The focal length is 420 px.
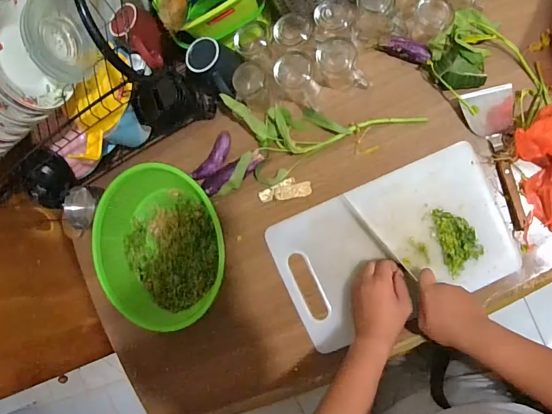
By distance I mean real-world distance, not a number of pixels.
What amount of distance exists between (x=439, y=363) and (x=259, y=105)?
19.72 inches

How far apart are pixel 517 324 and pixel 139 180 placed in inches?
48.40

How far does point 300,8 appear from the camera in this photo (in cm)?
61.9

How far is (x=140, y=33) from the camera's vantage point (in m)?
0.690

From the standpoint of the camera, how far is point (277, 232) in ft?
2.316

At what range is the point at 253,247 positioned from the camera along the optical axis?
0.713m

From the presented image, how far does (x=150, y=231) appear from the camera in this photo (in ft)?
2.491

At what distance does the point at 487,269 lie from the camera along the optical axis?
23.40 inches

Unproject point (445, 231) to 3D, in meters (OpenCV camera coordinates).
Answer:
(0.259, 0.041, 0.610)

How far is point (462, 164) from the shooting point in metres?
0.608

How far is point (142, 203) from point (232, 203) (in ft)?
0.602

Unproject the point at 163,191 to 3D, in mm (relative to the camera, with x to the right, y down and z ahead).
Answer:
(-209, -25, 751)

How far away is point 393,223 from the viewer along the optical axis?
0.644m

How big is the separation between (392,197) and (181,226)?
14.41 inches

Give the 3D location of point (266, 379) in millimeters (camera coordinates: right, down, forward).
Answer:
(-32, 301, 703)

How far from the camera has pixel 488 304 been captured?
1.960ft
